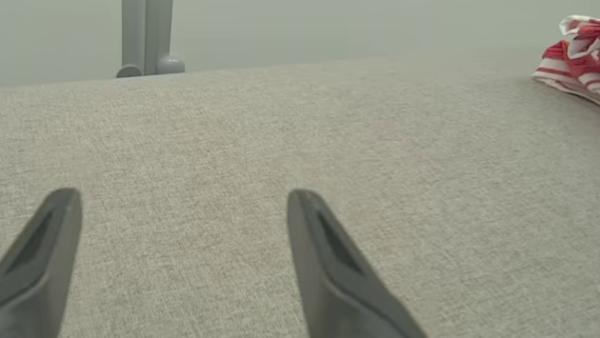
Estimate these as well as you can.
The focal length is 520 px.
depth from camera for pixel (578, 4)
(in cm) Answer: ~99.7 cm.
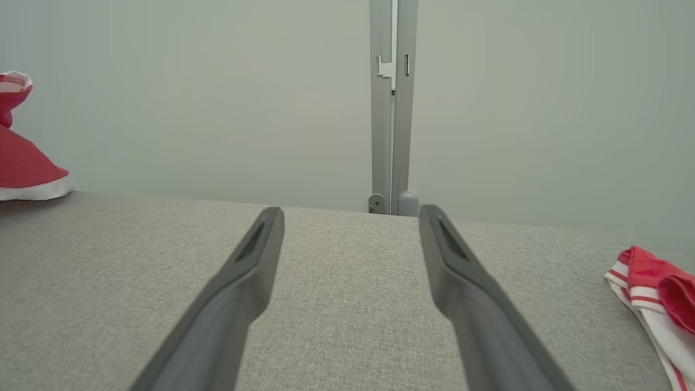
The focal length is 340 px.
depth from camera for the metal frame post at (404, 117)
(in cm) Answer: ~59.6 cm.
